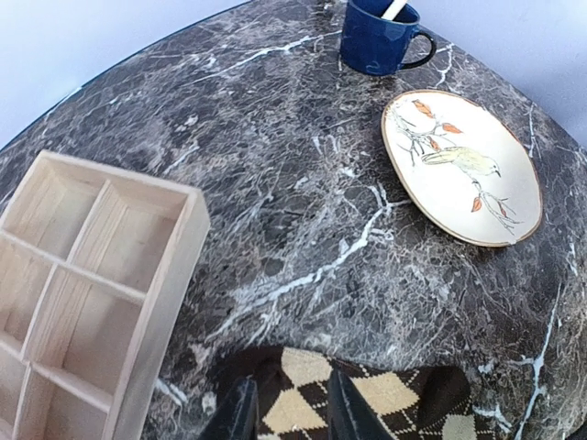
How far forward is the blue mug, measured from the fingertips along where the gripper points (cm)? Roughly is fine. Use a full sentence.

Along the tool axis, the blue mug sits beyond the tool tip by 31 centimetres.

left or right to line up w/ the wooden divided tray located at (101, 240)? Use a full sentence.

From the hand's current position, the wooden divided tray is to the left.

depth of the wooden divided tray
Measure in cm. Roughly is fine. Use a full sentence.

The distance between the lens and the wooden divided tray is 22 centimetres.

Is it an upward or downward move in the gripper's image to point at the blue mug? Use a full sentence.

In the camera picture, the vertical way to aim at the blue mug is up.

Looking at this frame, should the TCP go left to align with the blue mug?

nope

